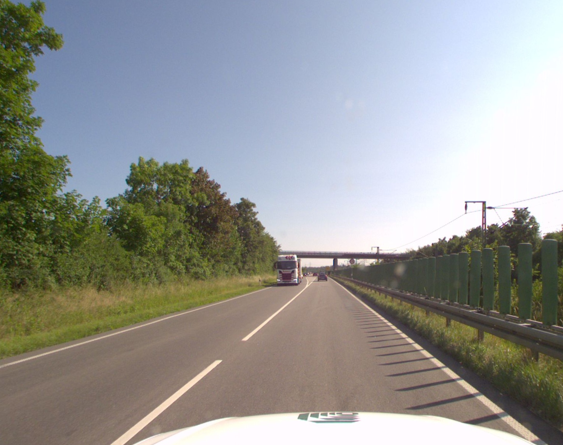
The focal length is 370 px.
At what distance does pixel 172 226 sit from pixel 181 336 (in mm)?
17133

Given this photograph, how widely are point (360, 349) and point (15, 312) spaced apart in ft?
34.2

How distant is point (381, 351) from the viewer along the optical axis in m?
6.74

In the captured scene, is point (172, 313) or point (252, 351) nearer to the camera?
point (252, 351)

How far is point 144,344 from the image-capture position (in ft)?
27.4

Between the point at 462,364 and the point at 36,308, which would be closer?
the point at 462,364

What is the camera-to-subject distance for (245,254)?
160 ft

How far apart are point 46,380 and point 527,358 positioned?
23.2 ft

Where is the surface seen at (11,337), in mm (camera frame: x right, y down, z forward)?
(-6904, 2991, 10174)

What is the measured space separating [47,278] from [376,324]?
12.3 metres

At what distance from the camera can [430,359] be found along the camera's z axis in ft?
19.6

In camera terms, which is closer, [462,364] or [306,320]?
[462,364]

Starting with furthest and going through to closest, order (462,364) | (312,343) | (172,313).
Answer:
(172,313) > (312,343) > (462,364)

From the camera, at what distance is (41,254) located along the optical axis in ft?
50.1

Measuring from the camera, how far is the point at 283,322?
36.4ft

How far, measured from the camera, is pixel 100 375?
576cm

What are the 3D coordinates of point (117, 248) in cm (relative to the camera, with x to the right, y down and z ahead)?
(-831, 144, 2025)

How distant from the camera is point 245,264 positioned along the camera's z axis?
50.6m

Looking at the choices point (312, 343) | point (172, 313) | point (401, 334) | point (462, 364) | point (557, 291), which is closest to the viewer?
point (557, 291)

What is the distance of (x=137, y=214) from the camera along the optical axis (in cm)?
2263

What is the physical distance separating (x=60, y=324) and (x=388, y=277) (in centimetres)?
1353

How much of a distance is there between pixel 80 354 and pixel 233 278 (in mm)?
33861

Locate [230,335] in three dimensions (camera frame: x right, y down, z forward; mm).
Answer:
(-1192, 2746, 9036)
